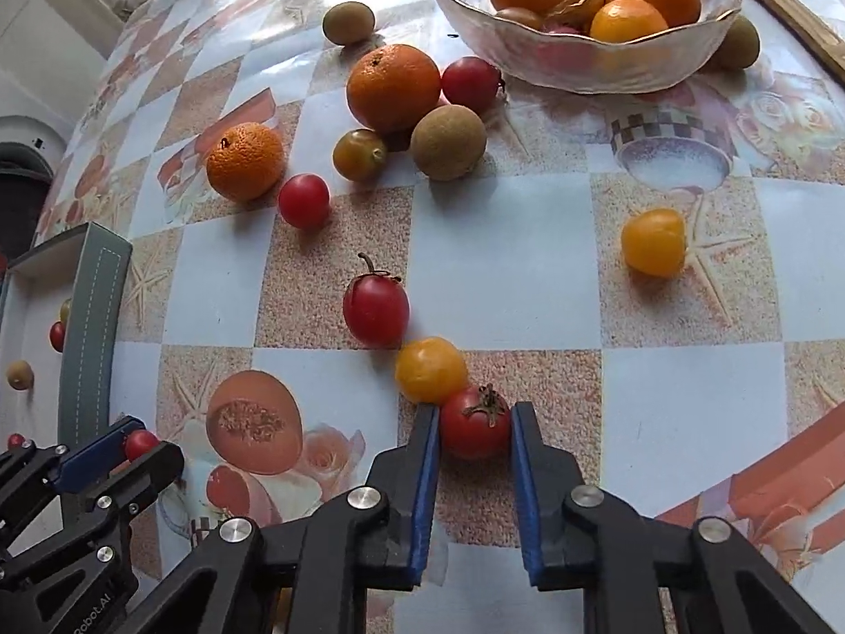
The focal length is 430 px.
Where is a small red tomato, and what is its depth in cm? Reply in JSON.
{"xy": [377, 307], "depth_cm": 12.8}
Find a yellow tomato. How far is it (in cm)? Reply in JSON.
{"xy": [431, 369], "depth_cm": 12.2}
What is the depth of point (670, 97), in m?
0.145
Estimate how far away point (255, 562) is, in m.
0.061
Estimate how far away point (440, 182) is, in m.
0.155
